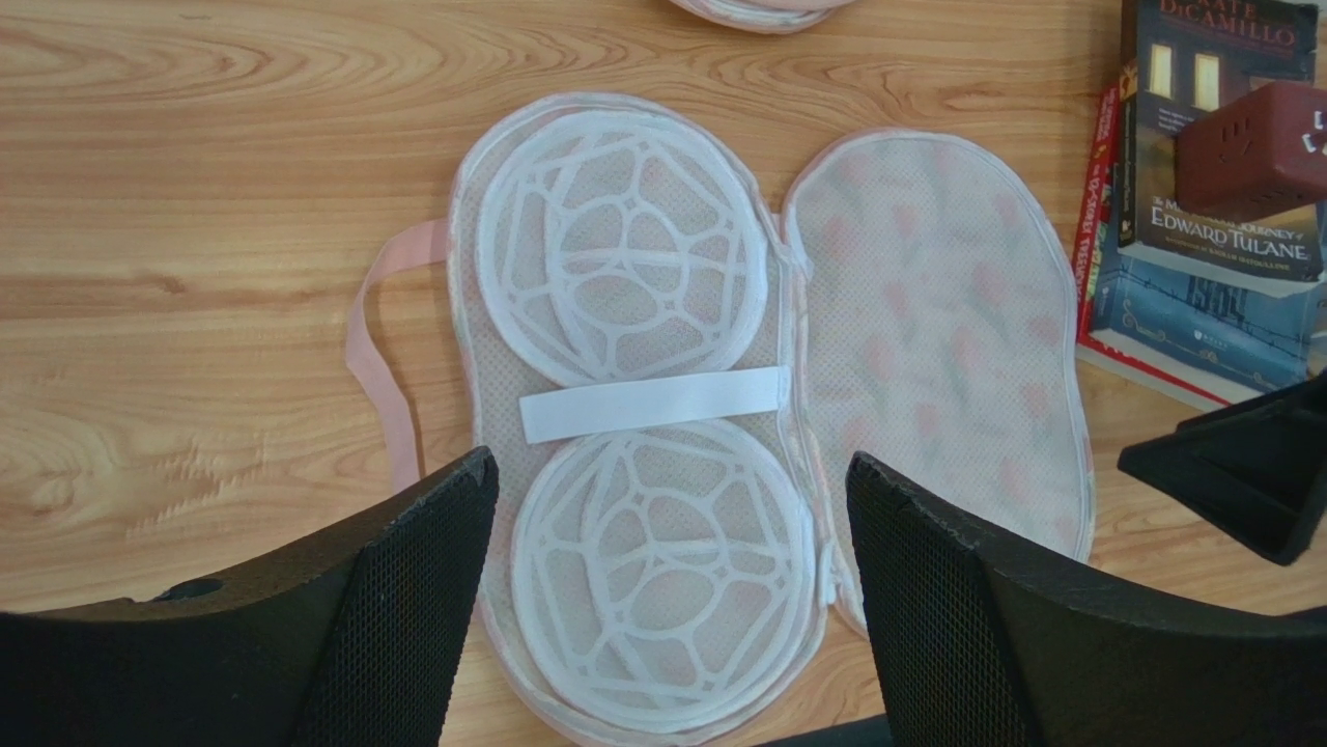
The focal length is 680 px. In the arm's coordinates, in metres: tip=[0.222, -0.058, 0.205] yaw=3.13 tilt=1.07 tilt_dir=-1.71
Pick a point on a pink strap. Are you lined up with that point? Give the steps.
Pink strap: at (417, 247)
Spot straight below the gripper: (581, 487)
Error right in the picture ≈ -0.087 m
Error up in the picture ≈ 0.118 m
Picture right, in the arm's axes = (cos(yaw), sin(yaw)) = (cos(3.13), sin(3.13)) = (-1.000, 0.012)
Picture up, in the arm's axes = (-sin(yaw), cos(yaw)) = (-0.012, -1.000)
Move = error right × picture right + error up × picture up = -0.087 × (-1.000, 0.012) + 0.118 × (-0.012, -1.000) = (0.086, -0.119) m
New position = tip + move = (0.222, -0.058) + (0.086, -0.119) = (0.308, -0.177) m
Length of the move = √(0.086² + (-0.119)²) = 0.147 m
Lined up (within 0.02 m)? 0.147 ≥ 0.02, so no
